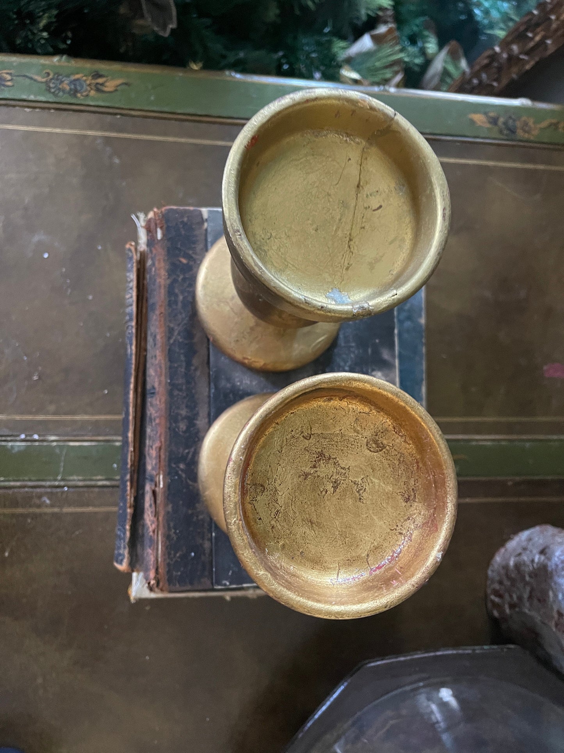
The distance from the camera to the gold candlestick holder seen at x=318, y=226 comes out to 27.4 cm.
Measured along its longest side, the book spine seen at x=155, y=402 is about 23.6 cm.
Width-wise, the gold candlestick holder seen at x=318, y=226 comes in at 10.3 cm.
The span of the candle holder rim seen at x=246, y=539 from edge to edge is 10.5 cm.
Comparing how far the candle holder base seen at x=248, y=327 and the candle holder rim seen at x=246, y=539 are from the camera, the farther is the candle holder base.
